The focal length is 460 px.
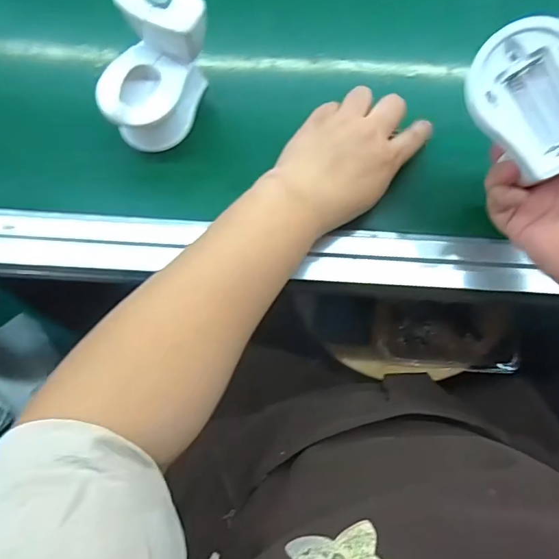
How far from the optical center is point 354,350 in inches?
22.23

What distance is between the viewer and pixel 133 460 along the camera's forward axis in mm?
234

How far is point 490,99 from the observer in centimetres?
26.7

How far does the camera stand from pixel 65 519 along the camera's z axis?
0.669ft

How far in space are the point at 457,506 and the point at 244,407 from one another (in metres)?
0.22

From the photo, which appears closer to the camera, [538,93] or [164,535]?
[164,535]

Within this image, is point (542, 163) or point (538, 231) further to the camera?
point (538, 231)

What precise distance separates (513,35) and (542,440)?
0.39m

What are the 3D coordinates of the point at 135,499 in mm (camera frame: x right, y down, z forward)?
(-68, 104, 225)

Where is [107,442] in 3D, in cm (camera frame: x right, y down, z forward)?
(-8.3, 7.9, 23.1)

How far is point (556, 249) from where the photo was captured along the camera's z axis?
0.989ft

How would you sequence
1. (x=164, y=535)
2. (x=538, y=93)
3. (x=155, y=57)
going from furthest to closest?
1. (x=155, y=57)
2. (x=538, y=93)
3. (x=164, y=535)

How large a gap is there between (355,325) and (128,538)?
1.284 ft

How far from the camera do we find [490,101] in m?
0.27

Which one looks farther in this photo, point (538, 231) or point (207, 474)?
point (207, 474)

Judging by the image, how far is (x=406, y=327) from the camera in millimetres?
556

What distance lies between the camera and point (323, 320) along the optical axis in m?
0.56

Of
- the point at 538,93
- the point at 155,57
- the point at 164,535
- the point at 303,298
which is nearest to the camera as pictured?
the point at 164,535

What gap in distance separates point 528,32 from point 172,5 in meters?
0.24

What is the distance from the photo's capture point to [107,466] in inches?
8.87

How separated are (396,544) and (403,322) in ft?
1.08

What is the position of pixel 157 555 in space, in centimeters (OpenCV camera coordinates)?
(-5.6, 12.8, 22.2)

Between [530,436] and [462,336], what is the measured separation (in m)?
0.14
